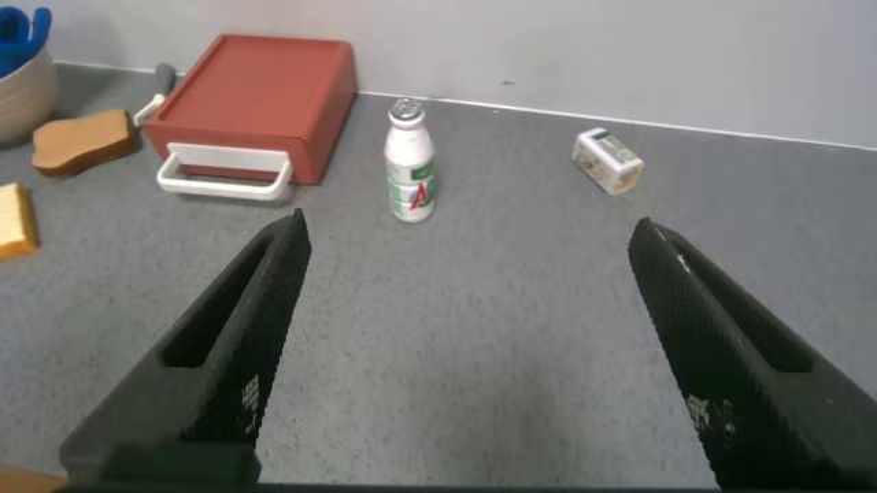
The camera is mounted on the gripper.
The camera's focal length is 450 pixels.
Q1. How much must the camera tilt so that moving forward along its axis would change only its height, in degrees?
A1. 38

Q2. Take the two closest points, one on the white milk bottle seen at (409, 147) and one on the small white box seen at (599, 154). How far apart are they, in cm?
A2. 20

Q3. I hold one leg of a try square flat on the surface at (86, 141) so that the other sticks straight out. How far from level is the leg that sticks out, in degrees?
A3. 87

